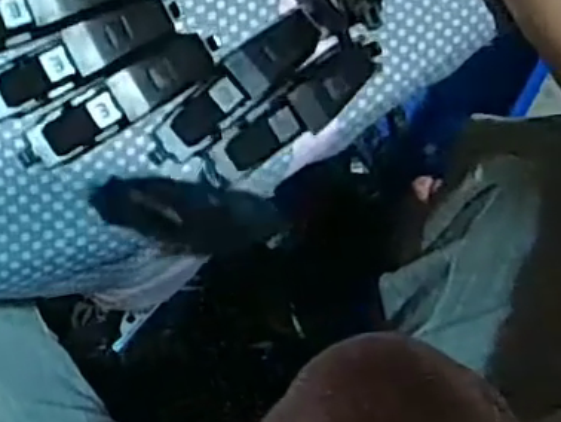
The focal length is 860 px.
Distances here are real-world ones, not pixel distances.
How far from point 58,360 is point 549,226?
0.864 feet

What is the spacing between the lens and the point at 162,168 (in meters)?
0.32

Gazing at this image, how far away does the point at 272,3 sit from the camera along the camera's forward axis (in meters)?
0.33

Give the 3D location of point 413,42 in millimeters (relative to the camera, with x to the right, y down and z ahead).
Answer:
(53, -66, 346)

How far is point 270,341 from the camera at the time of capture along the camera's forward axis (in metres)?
1.05

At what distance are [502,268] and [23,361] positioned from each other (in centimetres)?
25.2

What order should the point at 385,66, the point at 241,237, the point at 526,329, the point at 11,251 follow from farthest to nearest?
1. the point at 241,237
2. the point at 526,329
3. the point at 385,66
4. the point at 11,251

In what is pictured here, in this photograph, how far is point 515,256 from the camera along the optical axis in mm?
453

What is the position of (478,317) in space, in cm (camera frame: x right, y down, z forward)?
(10.9, 5.8, 47.2)

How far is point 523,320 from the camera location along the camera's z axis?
1.480 feet

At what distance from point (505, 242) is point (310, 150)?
170 mm

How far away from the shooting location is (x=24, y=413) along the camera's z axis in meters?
0.41

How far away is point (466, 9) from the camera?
0.35m

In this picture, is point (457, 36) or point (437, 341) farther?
point (437, 341)

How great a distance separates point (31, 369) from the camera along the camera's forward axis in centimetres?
42.2

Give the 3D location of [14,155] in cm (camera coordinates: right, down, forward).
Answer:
(-9.6, -2.0, 30.9)

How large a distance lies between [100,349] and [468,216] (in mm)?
598

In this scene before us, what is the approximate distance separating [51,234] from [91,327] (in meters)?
0.69

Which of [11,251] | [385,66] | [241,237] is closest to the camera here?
[11,251]

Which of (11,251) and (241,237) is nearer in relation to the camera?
(11,251)

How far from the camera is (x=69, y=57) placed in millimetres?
298

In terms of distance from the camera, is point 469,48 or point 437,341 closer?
point 469,48
